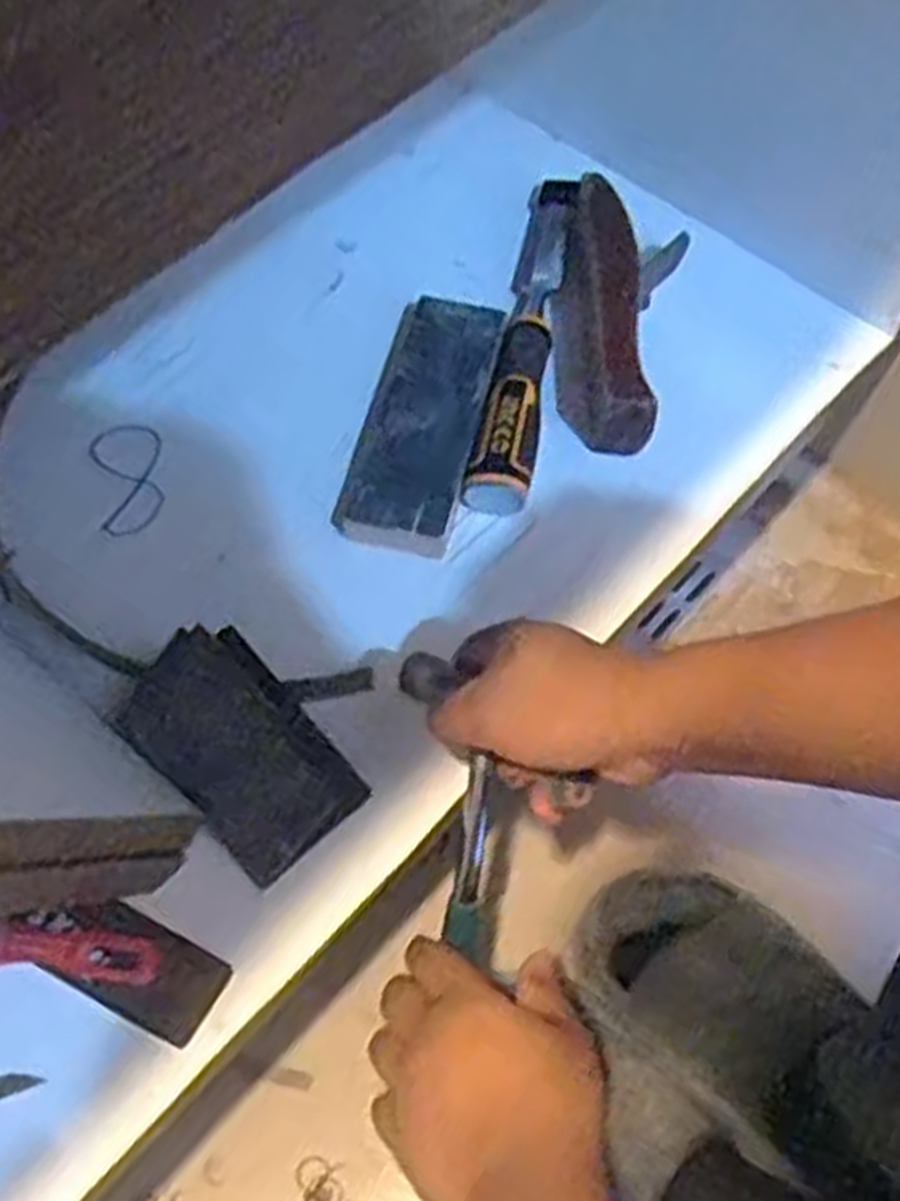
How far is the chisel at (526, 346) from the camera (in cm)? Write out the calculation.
Opposite edges: (570, 181), (488, 515)
True span ≈ 21.8 cm
Span in pixels = √((570 − 488)² + (515 − 181)²) = 344 px
Focal length ≈ 1160 px
Depth = focal length × true span ÷ span in pixels = 1160 × 21.8 ÷ 344 = 73.5 cm
